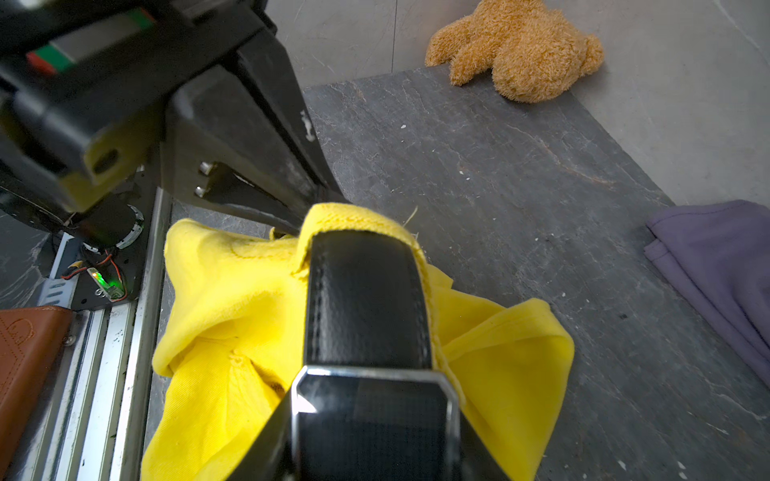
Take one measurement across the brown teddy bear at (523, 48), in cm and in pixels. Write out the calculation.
True size ≈ 28.0 cm
Endpoints: (443, 28), (597, 68)
Apparent size = √((597 - 443)² + (68 - 28)²) = 159 px
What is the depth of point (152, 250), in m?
0.35
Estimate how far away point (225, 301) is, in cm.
11.5
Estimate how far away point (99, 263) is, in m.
0.33
